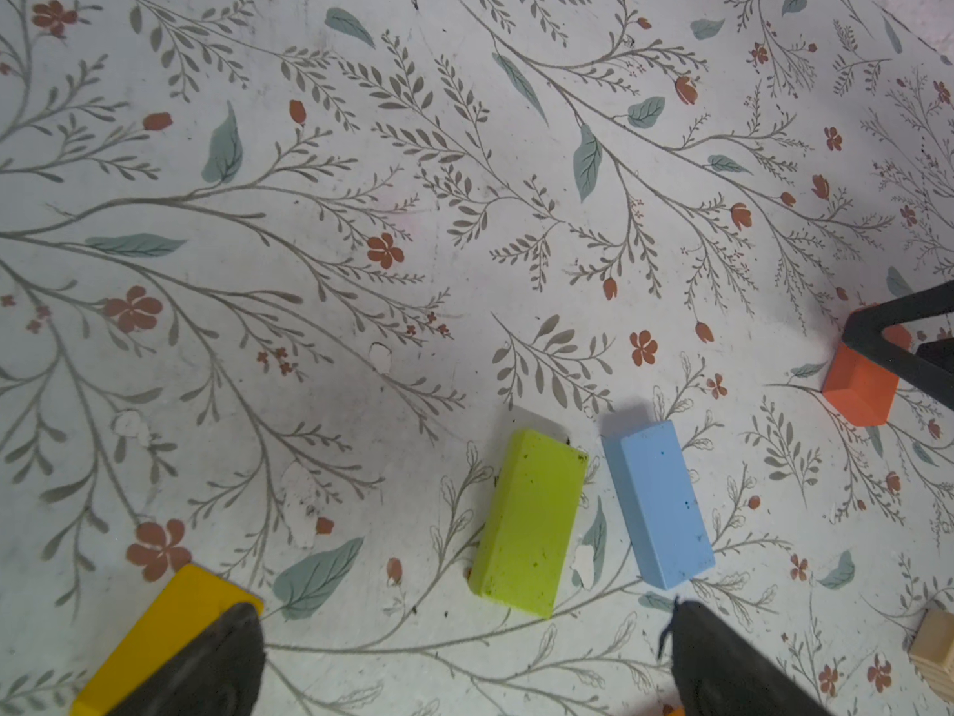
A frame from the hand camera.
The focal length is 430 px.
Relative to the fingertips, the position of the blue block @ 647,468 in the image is higher.
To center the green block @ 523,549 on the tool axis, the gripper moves 2.0 cm right and 3.8 cm down.
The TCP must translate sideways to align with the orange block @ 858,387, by 20.8 cm right.
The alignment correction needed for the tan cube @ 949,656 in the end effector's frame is 23.9 cm right and 12.4 cm down.
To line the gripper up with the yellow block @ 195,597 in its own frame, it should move 8.5 cm left and 3.1 cm down.
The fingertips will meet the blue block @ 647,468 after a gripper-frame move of 7.6 cm right, 2.7 cm down and 8.7 cm forward.
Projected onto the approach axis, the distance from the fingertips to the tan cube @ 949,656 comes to 7.1 cm.
